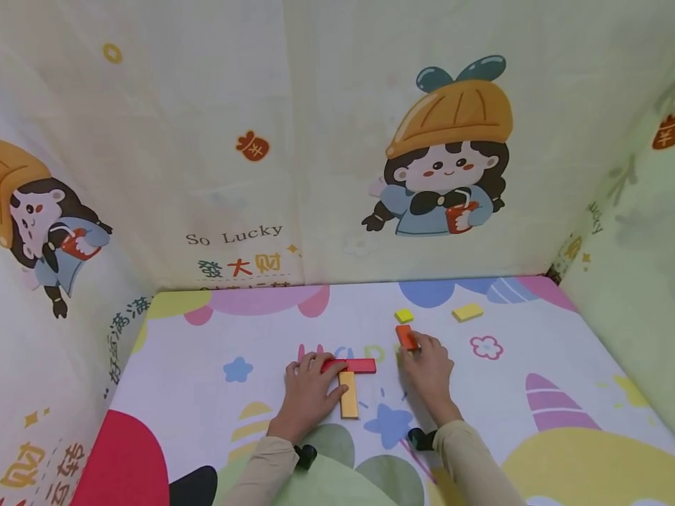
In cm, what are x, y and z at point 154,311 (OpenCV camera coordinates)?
(-45.0, 16.1, 75.2)

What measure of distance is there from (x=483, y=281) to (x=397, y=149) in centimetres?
45.6

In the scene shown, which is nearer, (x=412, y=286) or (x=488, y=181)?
(x=488, y=181)

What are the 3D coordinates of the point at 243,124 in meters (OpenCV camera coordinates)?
(-0.156, -0.238, 0.525)

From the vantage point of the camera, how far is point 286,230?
713mm

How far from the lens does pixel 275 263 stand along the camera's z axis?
779 mm

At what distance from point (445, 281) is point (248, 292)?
49.8 centimetres

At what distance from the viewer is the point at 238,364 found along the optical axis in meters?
0.662

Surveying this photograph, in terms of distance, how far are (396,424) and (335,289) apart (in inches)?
13.50

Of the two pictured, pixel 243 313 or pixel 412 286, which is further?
pixel 412 286

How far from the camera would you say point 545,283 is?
844 millimetres

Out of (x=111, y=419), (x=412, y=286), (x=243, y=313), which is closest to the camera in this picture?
(x=111, y=419)

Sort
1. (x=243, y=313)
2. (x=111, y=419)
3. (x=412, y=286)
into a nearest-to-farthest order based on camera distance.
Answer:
(x=111, y=419), (x=243, y=313), (x=412, y=286)

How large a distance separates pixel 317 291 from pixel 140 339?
0.434 meters

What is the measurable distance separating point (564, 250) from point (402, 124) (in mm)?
557

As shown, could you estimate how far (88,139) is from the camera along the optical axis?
49.8cm

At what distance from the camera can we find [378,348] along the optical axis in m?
0.701

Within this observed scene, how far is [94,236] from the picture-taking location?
664 mm

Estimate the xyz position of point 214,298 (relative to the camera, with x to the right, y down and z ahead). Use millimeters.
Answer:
(-312, 130, 795)

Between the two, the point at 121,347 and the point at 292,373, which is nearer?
the point at 292,373

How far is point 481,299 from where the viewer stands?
31.51 inches

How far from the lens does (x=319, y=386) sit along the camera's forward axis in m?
0.577

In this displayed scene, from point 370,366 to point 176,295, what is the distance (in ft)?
1.703
